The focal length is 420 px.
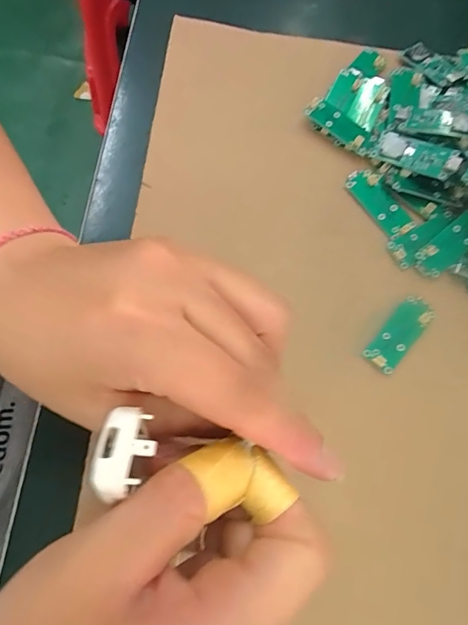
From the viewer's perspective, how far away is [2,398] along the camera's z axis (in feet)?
0.866

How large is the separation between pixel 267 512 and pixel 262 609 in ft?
0.081

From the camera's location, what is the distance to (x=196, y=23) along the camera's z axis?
0.294 m

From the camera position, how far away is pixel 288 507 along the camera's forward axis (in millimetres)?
122

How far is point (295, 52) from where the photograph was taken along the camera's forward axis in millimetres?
296

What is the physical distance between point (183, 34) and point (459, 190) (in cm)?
22.0

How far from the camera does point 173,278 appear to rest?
4.66 inches

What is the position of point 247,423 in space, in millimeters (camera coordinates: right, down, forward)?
(4, 31, 117)

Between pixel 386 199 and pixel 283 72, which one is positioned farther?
pixel 283 72

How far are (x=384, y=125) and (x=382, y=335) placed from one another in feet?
0.447

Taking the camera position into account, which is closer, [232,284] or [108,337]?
[108,337]

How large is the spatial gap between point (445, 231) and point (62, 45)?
1576 mm

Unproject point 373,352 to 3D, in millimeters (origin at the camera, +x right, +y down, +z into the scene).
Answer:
(78, 22, 235)

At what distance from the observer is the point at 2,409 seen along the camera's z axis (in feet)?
0.860

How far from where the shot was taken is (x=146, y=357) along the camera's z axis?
113mm

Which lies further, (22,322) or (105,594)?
(22,322)

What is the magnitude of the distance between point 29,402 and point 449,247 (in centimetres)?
27.6

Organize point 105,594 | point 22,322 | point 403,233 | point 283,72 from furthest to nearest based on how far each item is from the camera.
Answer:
point 283,72
point 403,233
point 22,322
point 105,594

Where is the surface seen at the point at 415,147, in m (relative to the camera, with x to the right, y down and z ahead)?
(0.111, -0.101, 0.258)

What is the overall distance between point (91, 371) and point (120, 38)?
96.9cm

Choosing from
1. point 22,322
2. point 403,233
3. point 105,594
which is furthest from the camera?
point 403,233

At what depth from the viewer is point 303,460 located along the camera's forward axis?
12.3cm

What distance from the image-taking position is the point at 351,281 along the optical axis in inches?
10.99
